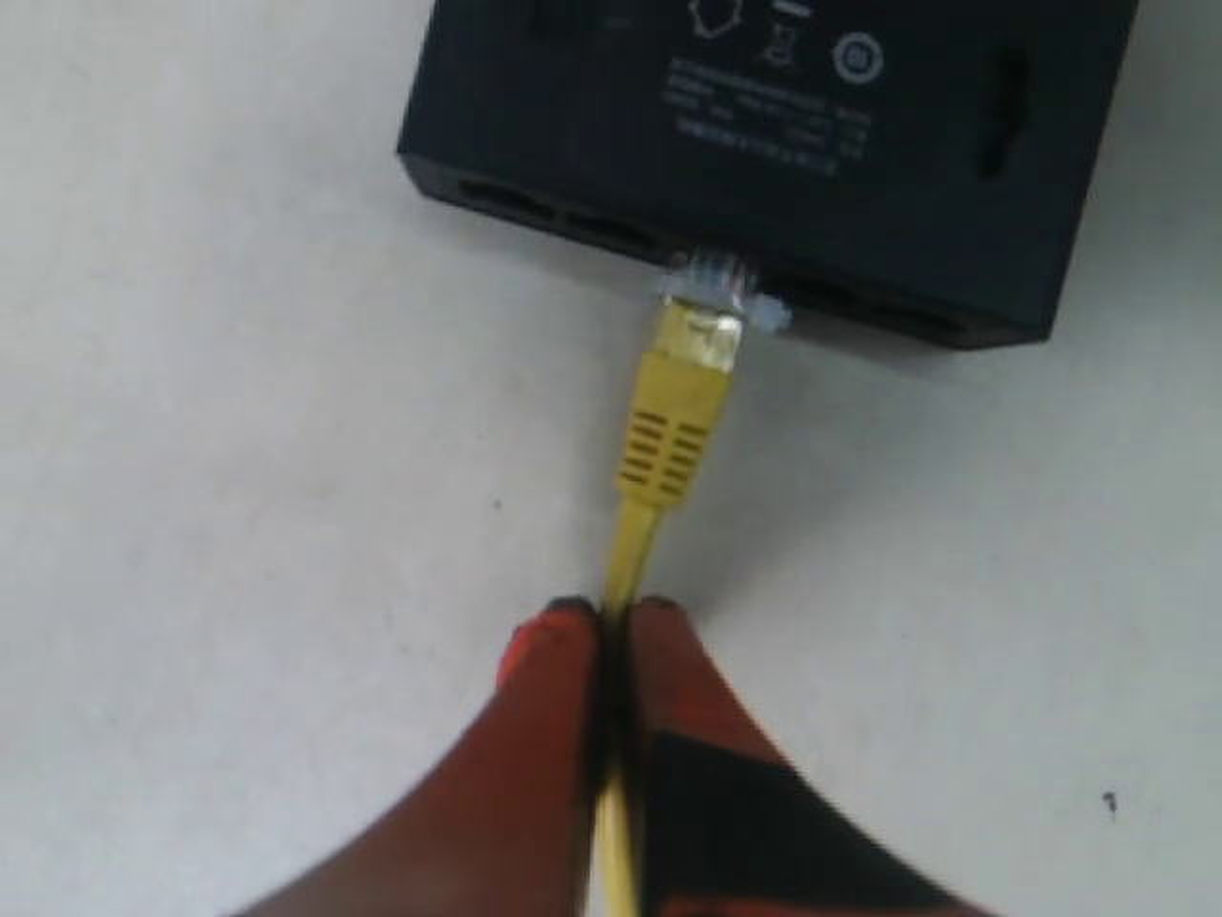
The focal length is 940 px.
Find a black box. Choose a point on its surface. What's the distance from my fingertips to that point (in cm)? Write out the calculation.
Where the fingertips would meet: at (620, 666), depth ~ 12.0 cm
Black box: at (888, 151), depth ~ 11.1 cm
Forward = object depth - fingertip depth = 11.1 - 12.0 = -0.9 cm
Right of the fingertips ~ 3.1 cm
Down from the fingertips ~ -6.3 cm
Straight-line distance = sqrt(forward**2 + right**2 + down**2) = sqrt((-0.9)**2 + 3.1**2 + (-6.3)**2) = 7.1 cm
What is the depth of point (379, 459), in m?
0.135
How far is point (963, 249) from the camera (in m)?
0.111
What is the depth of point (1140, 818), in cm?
14.4
